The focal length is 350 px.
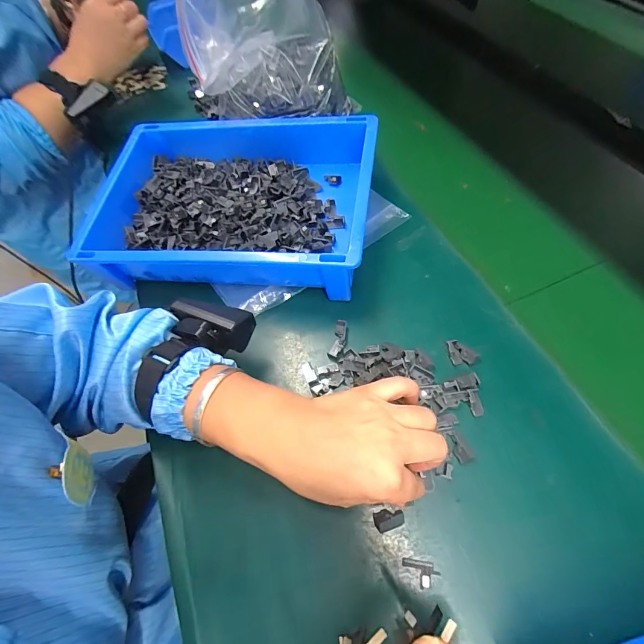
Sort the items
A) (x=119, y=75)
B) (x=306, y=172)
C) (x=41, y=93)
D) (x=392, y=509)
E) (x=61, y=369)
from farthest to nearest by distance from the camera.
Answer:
1. (x=119, y=75)
2. (x=41, y=93)
3. (x=306, y=172)
4. (x=392, y=509)
5. (x=61, y=369)

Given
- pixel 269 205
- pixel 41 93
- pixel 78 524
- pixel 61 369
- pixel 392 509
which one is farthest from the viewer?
pixel 41 93

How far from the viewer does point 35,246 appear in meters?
0.657

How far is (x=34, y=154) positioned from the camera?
49.3 cm

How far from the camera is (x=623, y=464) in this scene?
25.6 cm

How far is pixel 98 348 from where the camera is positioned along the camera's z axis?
0.833 feet

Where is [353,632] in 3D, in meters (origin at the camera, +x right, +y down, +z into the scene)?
(0.022, 0.212, 0.236)

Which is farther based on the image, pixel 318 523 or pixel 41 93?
pixel 41 93

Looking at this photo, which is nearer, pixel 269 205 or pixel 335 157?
pixel 269 205

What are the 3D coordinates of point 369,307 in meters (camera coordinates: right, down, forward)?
(0.050, -0.015, 0.357)

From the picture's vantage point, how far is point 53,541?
20.3 cm

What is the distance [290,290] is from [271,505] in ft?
0.665

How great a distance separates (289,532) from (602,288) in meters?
0.391

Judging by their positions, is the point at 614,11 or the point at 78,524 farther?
the point at 614,11

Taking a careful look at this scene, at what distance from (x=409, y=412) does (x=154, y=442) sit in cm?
22.3

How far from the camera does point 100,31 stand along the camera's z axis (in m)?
0.522

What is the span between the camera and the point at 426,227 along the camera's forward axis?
0.400 meters

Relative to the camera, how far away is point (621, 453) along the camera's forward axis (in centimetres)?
25.9

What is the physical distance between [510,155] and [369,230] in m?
0.342

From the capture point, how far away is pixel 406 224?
0.397m

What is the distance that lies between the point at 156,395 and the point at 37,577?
0.112m

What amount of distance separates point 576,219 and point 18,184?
890 millimetres

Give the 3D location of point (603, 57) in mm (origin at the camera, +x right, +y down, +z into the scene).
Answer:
(547, -513, 671)
